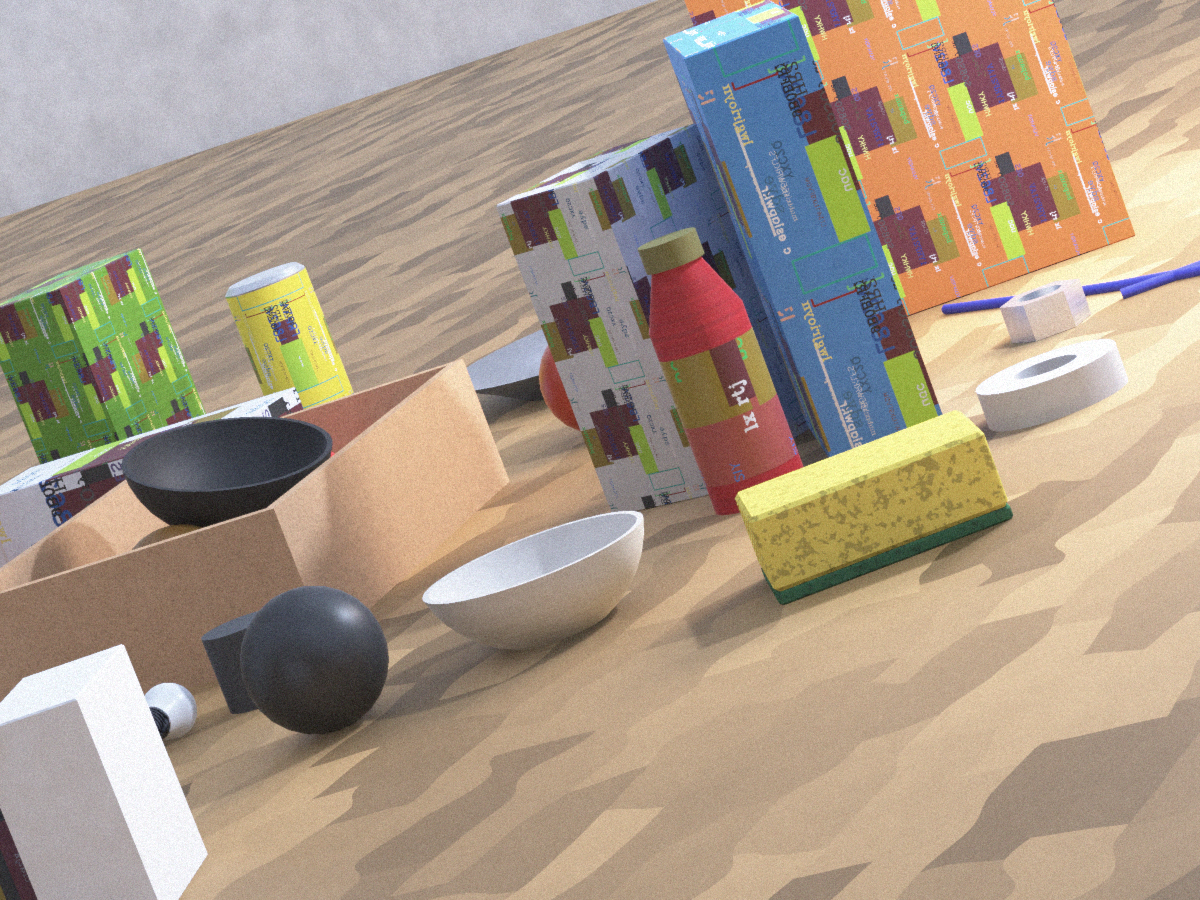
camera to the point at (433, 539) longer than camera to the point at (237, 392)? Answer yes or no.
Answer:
no
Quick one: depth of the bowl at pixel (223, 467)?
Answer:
7.3 ft
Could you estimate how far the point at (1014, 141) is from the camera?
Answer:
7.7 ft
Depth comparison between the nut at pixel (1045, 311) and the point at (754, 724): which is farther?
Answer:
the nut at pixel (1045, 311)
